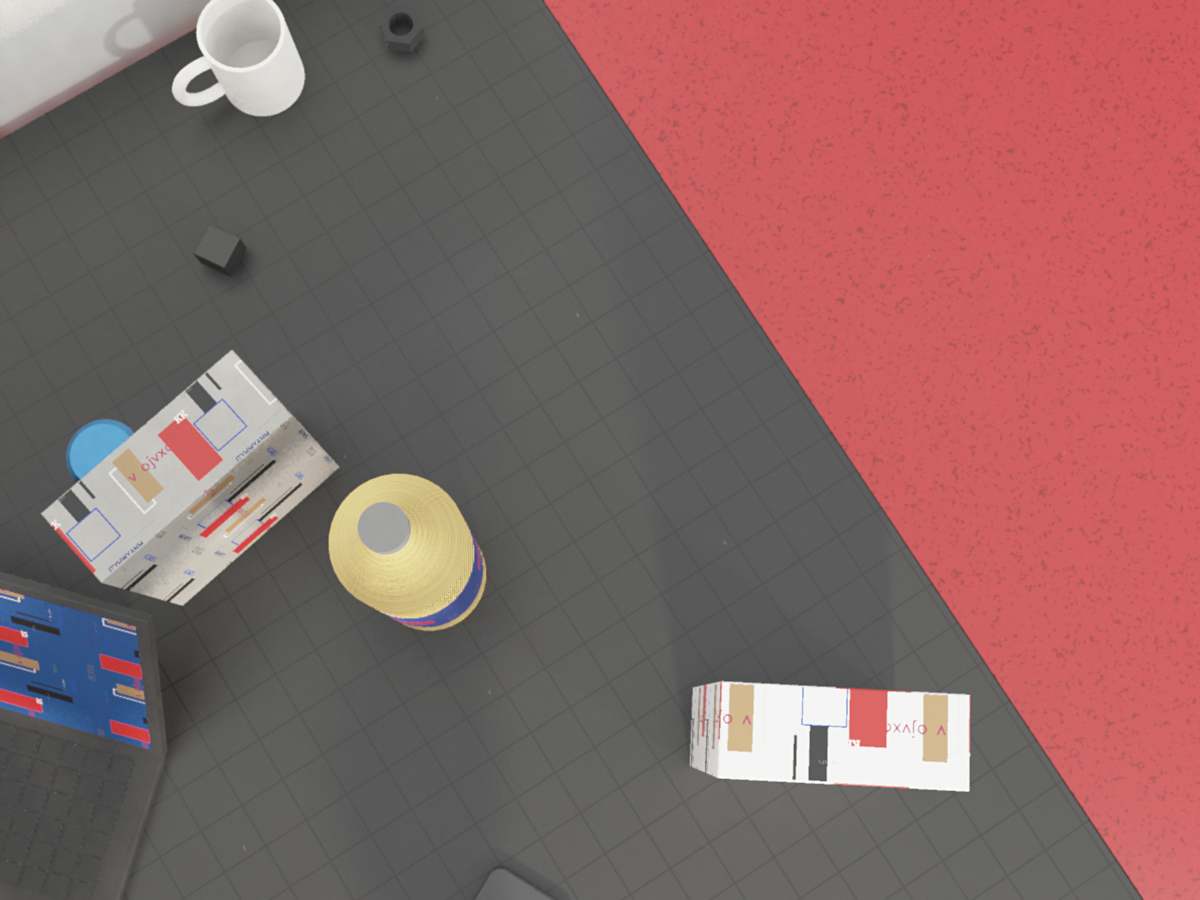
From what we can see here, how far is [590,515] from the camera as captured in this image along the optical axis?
3.995ft

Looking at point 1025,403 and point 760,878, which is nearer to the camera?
point 760,878

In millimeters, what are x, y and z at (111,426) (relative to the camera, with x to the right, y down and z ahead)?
(-347, -17, 1087)

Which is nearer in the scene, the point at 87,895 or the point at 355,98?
the point at 87,895

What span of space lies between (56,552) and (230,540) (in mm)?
161

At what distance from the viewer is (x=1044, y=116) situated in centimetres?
224.2

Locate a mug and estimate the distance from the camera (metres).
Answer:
[245,46], 1.275 metres

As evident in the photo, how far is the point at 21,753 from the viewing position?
1166 mm

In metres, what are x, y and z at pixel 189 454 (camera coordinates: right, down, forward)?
(-0.270, 0.003, 1.005)

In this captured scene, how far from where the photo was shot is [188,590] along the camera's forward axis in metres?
1.175

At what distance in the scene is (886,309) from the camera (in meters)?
2.187

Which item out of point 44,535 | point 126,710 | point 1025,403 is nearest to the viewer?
point 126,710

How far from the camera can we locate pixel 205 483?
100.2cm

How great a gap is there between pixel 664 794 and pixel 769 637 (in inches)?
5.78

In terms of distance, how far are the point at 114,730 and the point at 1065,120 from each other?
1.665 meters

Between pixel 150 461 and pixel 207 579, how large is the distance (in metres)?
0.210

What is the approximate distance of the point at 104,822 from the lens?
1157 millimetres

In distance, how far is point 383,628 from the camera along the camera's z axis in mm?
1199
